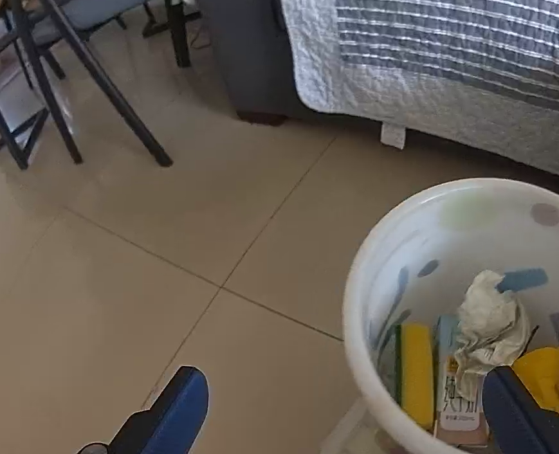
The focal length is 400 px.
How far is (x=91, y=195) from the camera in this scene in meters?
0.885

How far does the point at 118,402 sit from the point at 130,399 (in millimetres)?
23

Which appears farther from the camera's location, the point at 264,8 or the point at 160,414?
the point at 264,8

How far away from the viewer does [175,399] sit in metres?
0.090

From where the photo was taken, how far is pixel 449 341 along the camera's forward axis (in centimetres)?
30.9

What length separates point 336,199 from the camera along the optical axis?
0.692 meters

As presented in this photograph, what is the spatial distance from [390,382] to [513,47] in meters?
0.439

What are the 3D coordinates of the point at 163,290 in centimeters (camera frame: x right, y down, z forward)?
(-20.0, 10.5, 65.1)

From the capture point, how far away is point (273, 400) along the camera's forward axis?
0.490m

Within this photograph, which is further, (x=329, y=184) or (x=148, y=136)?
(x=148, y=136)

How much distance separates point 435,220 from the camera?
0.816ft

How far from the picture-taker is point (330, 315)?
1.807ft

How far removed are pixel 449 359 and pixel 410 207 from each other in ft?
0.507

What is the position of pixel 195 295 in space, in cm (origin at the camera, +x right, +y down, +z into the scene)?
(-13.9, 10.8, 62.8)

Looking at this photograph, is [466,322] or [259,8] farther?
[259,8]

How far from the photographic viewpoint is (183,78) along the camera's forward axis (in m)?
1.197

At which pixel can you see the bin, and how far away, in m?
[464,232], 0.263 m

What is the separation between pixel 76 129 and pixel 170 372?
3.135 feet
